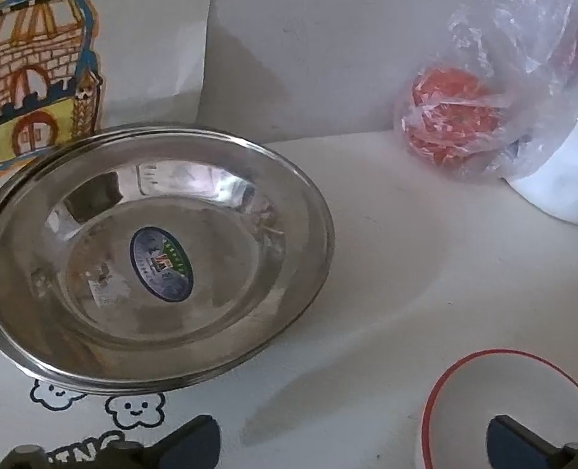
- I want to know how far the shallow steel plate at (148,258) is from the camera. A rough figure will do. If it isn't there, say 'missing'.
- It's roughly 8 inches from the lens.
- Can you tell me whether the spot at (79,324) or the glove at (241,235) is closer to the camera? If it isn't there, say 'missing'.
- missing
